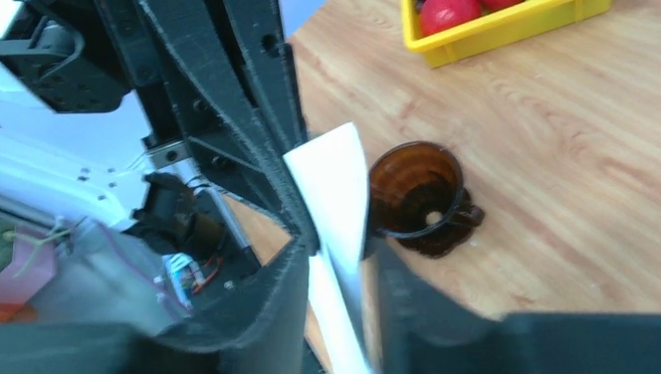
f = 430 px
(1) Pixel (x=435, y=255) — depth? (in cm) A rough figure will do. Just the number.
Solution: 45
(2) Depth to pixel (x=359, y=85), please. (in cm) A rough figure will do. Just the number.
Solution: 64
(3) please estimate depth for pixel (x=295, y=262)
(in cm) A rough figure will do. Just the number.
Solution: 11
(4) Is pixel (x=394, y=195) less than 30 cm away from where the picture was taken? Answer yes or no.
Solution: no
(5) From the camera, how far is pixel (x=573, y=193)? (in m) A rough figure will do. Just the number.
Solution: 0.42
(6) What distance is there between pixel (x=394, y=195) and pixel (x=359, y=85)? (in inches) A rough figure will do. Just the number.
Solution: 9
